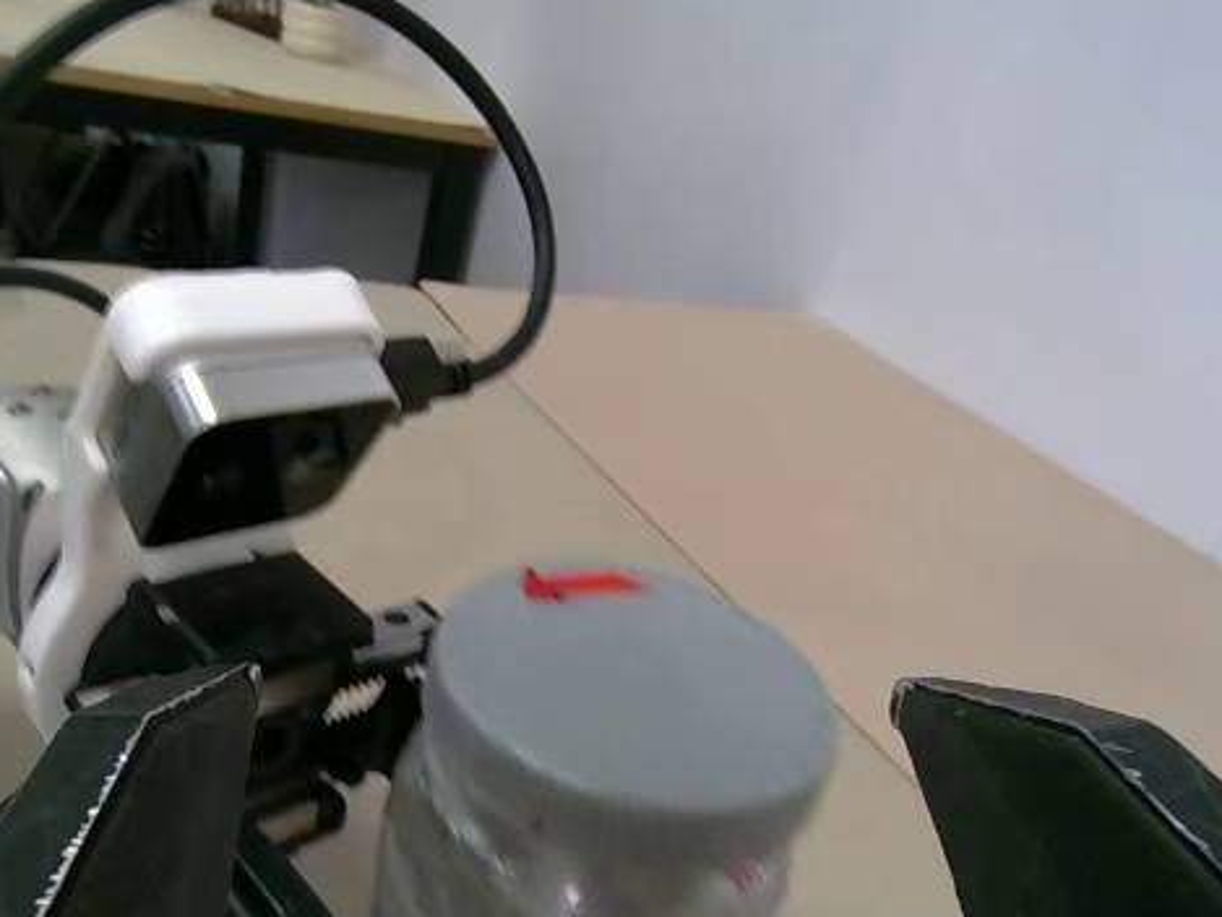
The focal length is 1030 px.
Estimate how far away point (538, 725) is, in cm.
11.5
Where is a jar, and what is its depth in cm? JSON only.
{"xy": [611, 775], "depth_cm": 11.1}
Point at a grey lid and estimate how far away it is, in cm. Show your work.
Position in the image: (634, 715)
Opposite edges: (425, 697), (833, 722)
Apparent size = √((833 − 425)² + (722 − 697)²) = 409 px
True size ≈ 4.8 cm
Depth = focal length × true size ÷ apparent size = 1030 × 4.8 ÷ 409 = 12.1 cm
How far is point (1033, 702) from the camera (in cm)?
8.5
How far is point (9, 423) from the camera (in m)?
0.235
